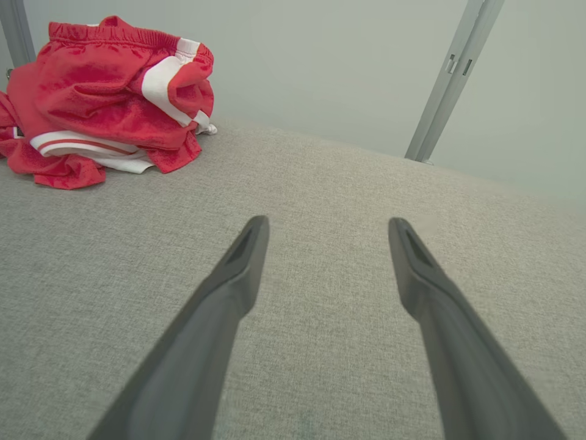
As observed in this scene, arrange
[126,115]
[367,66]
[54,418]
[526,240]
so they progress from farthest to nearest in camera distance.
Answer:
[367,66], [526,240], [126,115], [54,418]

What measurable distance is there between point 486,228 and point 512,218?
67 millimetres

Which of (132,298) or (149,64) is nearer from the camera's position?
(132,298)

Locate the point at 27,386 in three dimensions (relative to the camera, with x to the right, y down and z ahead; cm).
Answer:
(-14.2, 8.9, 16.6)

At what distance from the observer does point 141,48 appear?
0.285 m

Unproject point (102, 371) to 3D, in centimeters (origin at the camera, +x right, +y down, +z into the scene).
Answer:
(-10.6, 8.5, 17.6)

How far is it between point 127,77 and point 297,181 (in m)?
0.182

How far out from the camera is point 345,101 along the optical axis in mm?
716

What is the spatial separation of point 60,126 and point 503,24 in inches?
31.21

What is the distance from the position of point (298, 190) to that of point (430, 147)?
59.1 cm

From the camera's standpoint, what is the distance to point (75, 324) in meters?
0.191

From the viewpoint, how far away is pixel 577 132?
669mm

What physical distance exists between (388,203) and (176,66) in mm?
254

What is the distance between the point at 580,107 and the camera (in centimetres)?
63.5

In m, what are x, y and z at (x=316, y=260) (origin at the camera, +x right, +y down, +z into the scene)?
(0.020, 0.034, 0.249)

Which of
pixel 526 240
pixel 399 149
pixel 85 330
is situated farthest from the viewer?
pixel 399 149

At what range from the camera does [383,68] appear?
2.159 feet

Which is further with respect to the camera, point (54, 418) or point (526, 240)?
point (526, 240)

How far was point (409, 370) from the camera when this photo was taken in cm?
19.3

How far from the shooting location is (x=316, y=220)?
0.286 m

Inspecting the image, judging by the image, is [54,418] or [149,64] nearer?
[54,418]

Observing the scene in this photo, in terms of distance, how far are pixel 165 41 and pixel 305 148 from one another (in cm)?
20.1

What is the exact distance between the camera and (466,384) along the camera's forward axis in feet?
0.182
